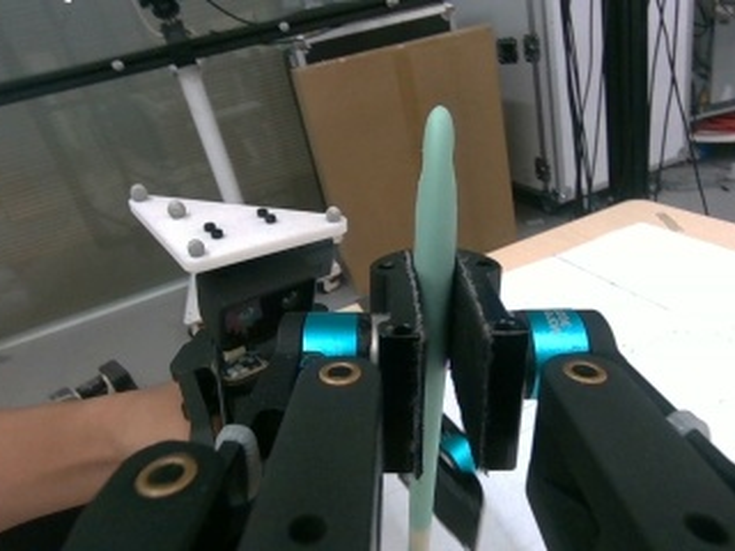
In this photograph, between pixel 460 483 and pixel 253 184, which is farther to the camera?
pixel 253 184

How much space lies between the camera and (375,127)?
180.9 cm

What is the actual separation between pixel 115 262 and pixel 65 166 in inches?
19.06

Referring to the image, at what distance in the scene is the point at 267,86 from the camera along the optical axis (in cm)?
235.0

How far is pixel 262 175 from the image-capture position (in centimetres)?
248.3

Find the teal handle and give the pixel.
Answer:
(432, 230)

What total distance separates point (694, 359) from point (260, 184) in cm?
230.3

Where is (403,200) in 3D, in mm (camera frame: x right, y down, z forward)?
(139, -290, 1933)

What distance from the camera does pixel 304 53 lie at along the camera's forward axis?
73.48 inches

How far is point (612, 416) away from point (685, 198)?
254.0cm

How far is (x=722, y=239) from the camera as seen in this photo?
1.850 feet

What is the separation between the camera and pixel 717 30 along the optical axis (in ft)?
8.259

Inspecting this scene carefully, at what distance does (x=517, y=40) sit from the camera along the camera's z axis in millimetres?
2045

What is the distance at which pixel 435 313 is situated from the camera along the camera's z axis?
107 millimetres

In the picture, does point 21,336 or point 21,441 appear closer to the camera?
point 21,441

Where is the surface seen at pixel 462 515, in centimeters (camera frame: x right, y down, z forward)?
(3.2, 8.0, 16.4)

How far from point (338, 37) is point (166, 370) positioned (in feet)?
4.591

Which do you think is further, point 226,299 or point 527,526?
point 527,526
